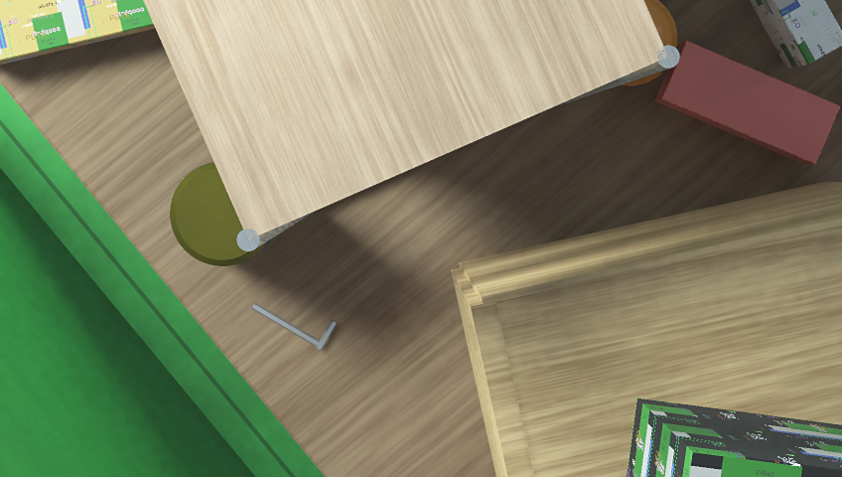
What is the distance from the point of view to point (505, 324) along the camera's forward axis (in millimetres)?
1256

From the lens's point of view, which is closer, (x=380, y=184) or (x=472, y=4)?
(x=472, y=4)

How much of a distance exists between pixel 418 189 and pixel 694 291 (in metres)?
0.450

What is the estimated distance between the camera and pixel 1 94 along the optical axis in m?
2.527

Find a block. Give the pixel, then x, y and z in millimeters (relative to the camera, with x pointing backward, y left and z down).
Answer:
[748,103], at (-1635, -216, -89)

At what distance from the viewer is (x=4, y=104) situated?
2.528 meters

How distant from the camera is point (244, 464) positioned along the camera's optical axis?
8.319 feet

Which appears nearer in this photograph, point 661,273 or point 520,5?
point 520,5

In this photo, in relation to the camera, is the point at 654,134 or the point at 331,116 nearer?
the point at 331,116

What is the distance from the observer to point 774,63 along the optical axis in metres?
1.680

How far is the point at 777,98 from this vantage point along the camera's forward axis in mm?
1635

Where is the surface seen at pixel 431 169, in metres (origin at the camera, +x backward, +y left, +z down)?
(-1.680, -0.007, -0.047)

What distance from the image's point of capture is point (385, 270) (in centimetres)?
168.1

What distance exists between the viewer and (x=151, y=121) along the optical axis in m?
1.677

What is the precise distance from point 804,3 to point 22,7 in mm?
511

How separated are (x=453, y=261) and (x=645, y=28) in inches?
27.41

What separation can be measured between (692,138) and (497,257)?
165 mm

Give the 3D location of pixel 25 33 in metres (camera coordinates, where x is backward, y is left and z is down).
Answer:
(-1.637, 0.261, -0.135)
